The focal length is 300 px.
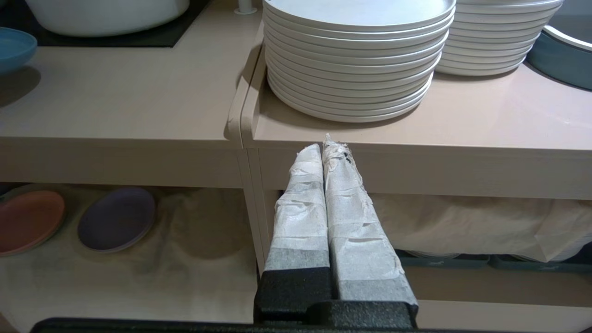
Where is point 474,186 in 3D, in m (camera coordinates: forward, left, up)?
(0.404, -0.243, -0.027)

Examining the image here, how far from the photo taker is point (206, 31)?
1.950 feet

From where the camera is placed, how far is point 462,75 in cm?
45.8

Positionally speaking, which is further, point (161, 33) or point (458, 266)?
point (458, 266)

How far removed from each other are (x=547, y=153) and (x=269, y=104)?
353mm

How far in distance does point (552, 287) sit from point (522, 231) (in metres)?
0.198

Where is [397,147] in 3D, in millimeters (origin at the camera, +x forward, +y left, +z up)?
(355, -119, 23)

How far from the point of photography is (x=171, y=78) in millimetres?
460

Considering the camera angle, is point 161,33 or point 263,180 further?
point 161,33

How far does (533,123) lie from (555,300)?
56.4 cm

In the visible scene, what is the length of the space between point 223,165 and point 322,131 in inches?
5.52

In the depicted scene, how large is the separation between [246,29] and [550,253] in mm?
852

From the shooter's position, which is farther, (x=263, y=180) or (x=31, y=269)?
(x=31, y=269)

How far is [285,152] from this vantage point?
0.369 meters

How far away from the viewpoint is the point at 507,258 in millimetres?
726

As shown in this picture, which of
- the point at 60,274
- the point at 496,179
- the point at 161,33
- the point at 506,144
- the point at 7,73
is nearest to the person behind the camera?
the point at 506,144

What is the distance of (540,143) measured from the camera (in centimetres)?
35.7

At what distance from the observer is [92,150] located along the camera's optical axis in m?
0.378

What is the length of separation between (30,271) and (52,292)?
0.257ft

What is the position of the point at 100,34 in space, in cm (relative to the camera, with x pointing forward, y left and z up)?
(56.2, 38.0, 25.4)

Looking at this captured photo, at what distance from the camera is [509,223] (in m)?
0.624

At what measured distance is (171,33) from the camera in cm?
58.5

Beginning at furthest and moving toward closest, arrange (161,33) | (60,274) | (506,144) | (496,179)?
1. (60,274)
2. (161,33)
3. (496,179)
4. (506,144)
